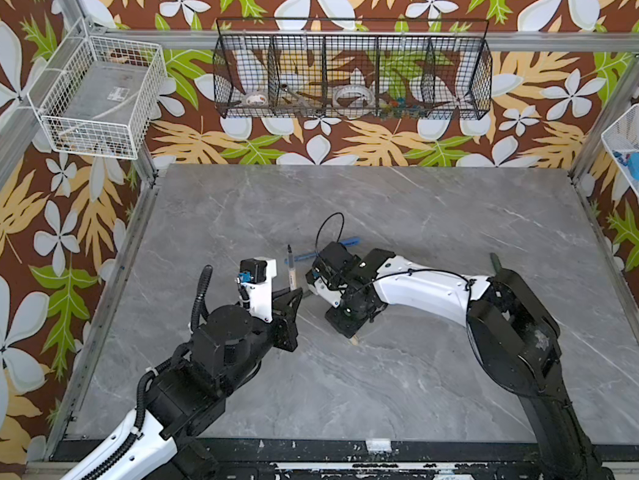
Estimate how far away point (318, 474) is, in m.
0.78
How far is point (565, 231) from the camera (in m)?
1.10
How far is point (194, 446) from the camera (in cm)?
68.0
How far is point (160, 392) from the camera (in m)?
0.55
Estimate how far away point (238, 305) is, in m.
0.58
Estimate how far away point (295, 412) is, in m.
0.84
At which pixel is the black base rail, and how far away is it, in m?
(254, 477), 0.766 m
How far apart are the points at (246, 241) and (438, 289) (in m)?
0.61
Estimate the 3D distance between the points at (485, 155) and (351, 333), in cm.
66.8
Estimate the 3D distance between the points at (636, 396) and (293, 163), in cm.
93.4
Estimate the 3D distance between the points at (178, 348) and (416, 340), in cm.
51.1
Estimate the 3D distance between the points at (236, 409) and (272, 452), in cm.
10.1
